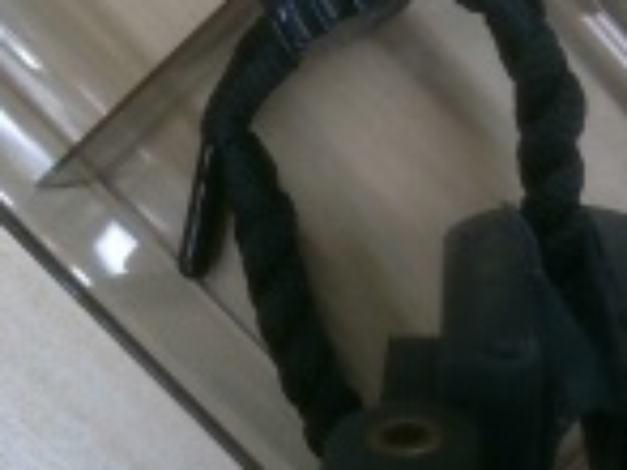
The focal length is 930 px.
[INFO] point column 590, row 228 camera depth: 88 mm
[INFO] point column 424, row 455 camera range: 68 mm
[INFO] more remote of point column 27, row 49 and point column 526, row 241: point column 27, row 49
[INFO] distance camera to point column 471, row 399: 75 mm
[INFO] lens-to-point column 202, row 403 distance: 122 mm
[INFO] camera-to-point column 330, row 66 distance: 117 mm
[INFO] point column 27, row 49 to point column 202, row 403 straight line: 49 mm
